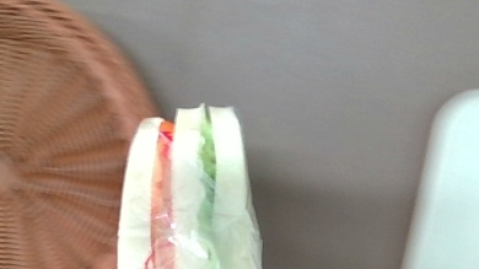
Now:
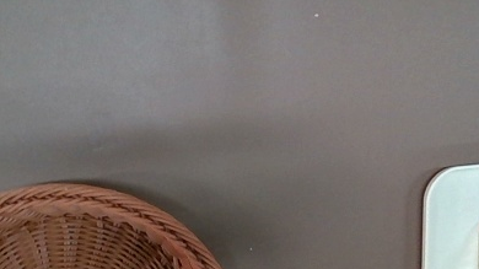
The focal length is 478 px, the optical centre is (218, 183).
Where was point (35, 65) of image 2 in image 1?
out of view
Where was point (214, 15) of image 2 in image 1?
out of view
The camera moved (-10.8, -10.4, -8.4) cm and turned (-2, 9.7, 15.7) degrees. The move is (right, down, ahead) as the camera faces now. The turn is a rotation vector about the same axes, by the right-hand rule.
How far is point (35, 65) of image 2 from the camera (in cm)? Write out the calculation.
Match in image 1: out of view, so can't triangulate
Depth by eye ~ 40.8 cm
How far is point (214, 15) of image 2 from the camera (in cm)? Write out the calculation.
Match in image 1: out of view, so can't triangulate
Depth by eye ~ 41.8 cm
